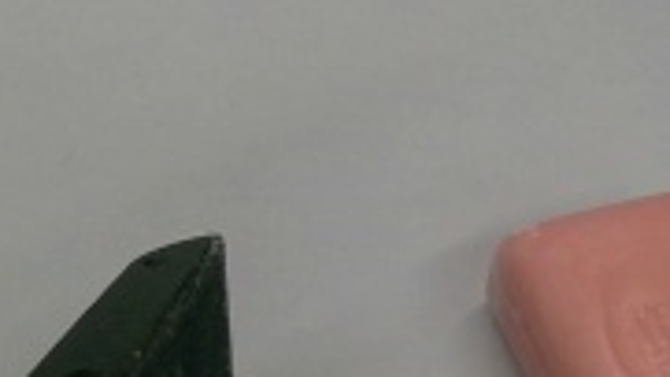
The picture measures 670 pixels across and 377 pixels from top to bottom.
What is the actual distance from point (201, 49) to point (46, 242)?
0.264 feet

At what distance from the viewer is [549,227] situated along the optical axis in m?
0.179

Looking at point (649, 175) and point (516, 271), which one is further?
point (649, 175)

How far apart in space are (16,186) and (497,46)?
0.150 meters

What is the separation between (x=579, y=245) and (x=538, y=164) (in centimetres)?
5.6

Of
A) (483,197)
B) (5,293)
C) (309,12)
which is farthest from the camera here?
(309,12)

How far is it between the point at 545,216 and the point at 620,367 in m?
0.066

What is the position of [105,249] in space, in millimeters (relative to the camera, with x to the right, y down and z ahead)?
(-57, 16, 204)

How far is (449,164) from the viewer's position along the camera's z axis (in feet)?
0.738

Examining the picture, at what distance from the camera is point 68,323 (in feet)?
0.623

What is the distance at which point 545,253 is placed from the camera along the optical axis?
0.173 m

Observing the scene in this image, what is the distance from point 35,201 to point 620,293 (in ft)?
0.483

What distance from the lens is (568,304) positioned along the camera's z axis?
164 millimetres

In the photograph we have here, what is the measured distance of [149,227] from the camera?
8.21 inches

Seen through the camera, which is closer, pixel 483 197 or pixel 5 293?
pixel 5 293

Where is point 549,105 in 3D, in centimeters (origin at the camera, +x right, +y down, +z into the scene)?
(6.5, -2.5, 24.2)

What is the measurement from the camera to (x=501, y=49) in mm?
258

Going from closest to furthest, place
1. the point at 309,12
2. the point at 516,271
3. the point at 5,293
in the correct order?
the point at 516,271, the point at 5,293, the point at 309,12

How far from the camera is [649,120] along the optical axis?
239 millimetres

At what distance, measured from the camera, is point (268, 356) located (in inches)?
7.29

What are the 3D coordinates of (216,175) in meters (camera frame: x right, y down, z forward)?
(-0.032, -0.003, 0.220)

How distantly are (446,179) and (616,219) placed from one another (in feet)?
0.181
